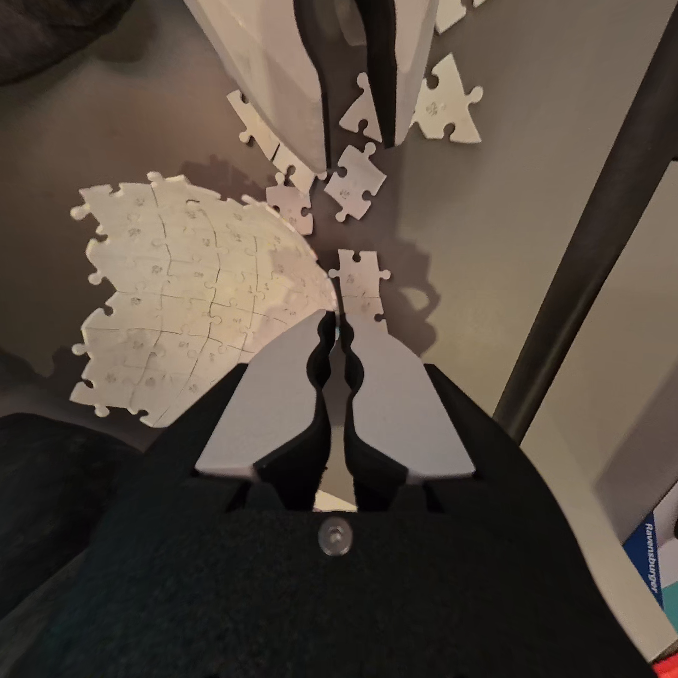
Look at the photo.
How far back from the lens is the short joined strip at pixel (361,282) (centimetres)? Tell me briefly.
Maybe 18.0 cm.
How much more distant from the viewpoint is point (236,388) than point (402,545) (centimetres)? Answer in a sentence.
I'd say 3.6 cm.
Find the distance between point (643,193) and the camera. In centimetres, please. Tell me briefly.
Roughly 13.4 cm from the viewpoint.
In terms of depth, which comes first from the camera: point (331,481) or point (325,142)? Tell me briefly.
Looks like point (325,142).
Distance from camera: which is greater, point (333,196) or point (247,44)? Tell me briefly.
point (333,196)
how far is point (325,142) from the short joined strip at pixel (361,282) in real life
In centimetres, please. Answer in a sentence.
They're about 9.7 cm apart.
